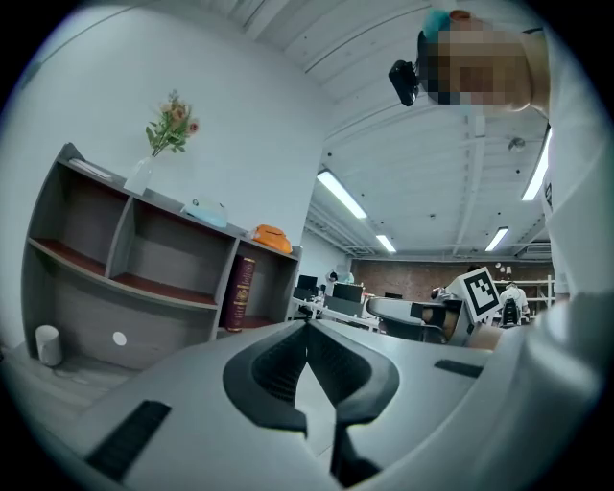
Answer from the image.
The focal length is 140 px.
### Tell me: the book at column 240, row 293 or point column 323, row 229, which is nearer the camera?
book at column 240, row 293

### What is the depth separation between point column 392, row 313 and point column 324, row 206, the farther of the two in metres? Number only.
2.77

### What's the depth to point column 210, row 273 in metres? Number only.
0.42

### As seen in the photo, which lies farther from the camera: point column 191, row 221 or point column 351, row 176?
point column 351, row 176

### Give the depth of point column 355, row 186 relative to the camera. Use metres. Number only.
2.32

